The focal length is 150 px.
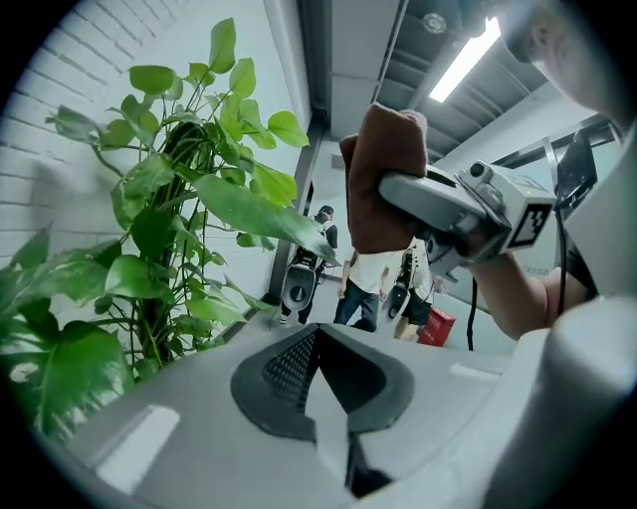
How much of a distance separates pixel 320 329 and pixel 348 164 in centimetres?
13.8

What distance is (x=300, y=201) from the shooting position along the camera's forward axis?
2136 mm

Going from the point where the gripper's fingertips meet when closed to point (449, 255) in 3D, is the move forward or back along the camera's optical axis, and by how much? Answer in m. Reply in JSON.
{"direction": "forward", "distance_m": 0.031}

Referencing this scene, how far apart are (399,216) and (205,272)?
44.18 inches

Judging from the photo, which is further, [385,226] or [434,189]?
[385,226]

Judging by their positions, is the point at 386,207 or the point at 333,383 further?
the point at 386,207

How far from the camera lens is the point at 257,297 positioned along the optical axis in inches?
73.97

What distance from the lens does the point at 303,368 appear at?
0.084 meters

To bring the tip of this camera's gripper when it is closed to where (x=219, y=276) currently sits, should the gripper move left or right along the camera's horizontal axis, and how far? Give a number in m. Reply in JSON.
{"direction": "left", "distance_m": 0.769}

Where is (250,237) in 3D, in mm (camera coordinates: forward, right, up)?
(529, -255, 57)

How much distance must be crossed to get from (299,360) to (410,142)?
16.7 centimetres

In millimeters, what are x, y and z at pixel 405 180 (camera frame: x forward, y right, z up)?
(101, 67, 56)

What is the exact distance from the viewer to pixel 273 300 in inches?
88.59

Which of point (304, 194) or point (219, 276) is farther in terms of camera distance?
point (304, 194)

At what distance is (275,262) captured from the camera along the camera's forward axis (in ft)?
7.227

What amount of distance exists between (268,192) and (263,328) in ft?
5.814

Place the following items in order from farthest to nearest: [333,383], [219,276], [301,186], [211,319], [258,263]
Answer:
1. [301,186]
2. [258,263]
3. [219,276]
4. [211,319]
5. [333,383]

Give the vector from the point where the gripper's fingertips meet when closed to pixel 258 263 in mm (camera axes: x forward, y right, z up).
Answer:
(1579, -720, -84)

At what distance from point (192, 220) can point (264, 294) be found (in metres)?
1.996

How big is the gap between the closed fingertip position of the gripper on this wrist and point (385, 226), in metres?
0.097

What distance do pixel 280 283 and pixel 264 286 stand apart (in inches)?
10.66

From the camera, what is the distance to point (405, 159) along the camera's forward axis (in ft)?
0.311

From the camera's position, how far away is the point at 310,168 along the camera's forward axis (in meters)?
2.094

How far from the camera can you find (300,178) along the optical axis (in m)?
2.087

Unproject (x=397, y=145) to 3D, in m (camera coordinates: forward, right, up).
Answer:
(0.088, 0.057, 0.077)

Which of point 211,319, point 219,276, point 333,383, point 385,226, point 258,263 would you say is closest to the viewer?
point 333,383

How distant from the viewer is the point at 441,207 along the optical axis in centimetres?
10.1
